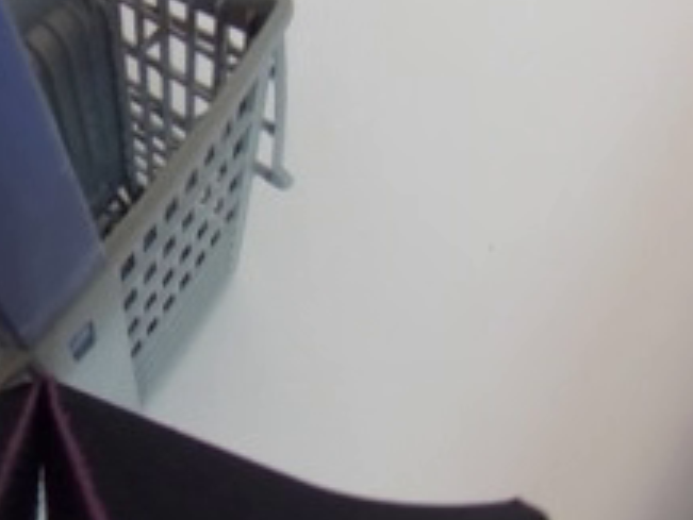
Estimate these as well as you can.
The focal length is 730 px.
For this image, determine the depth of the spot at pixel (435, 240).
[A] 25.4 centimeters
[B] 54.5 centimeters
[C] 116.6 centimeters
A
Please estimate how far the spot at pixel (659, 342) lies from the spot at pixel (435, 240).
[A] 20.3 centimeters
[B] 9.6 centimeters
B
From the camera, how far is the spot at pixel (547, 212)?
[A] 26.9 centimeters
[B] 13.1 centimeters
[C] 6.4 centimeters
[D] 3.1 centimeters
A
How far away does the spot at pixel (493, 272) sit from the point where this was shot?
[A] 47.4 centimeters
[B] 7.2 centimeters
[C] 13.5 centimeters
[D] 25.3 centimeters
D
Report the depth value at the spot at pixel (327, 59).
[A] 60.3 centimeters
[B] 28.4 centimeters
[C] 6.3 centimeters
[D] 13.4 centimeters
B
Tell me the distance from the viewpoint to the spot at pixel (544, 43).
[A] 14.4 centimeters
[B] 31.1 centimeters
B
